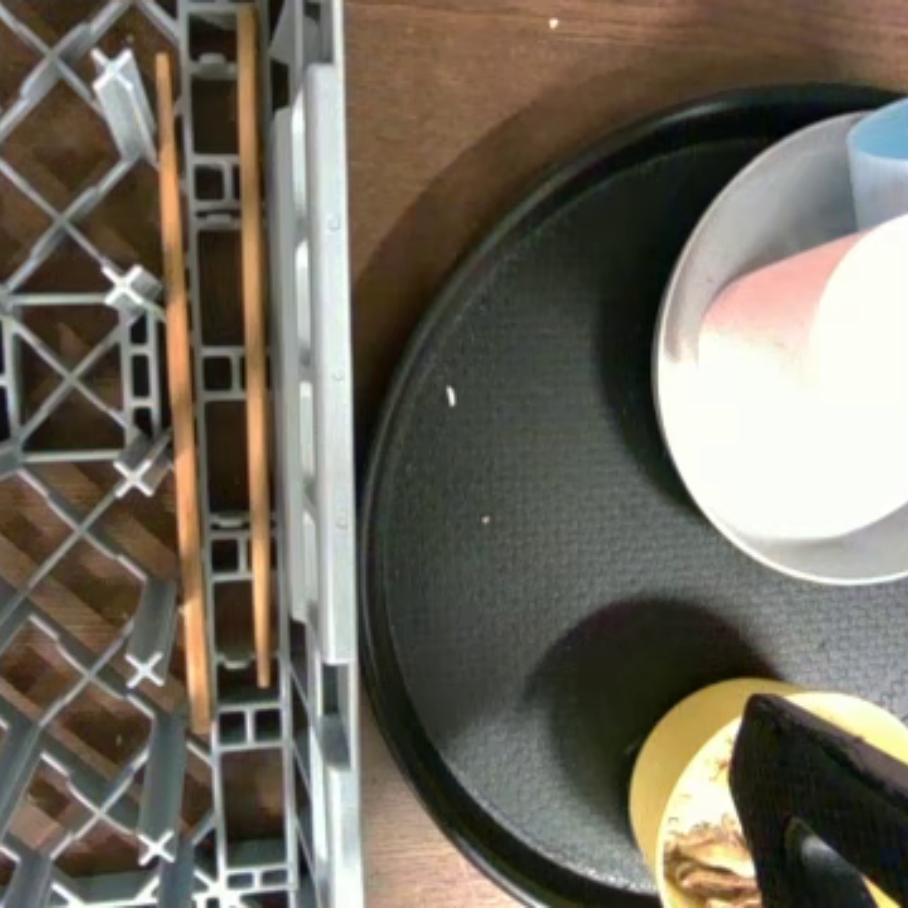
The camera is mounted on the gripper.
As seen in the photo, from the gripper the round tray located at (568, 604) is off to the right.
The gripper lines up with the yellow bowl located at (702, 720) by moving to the right.
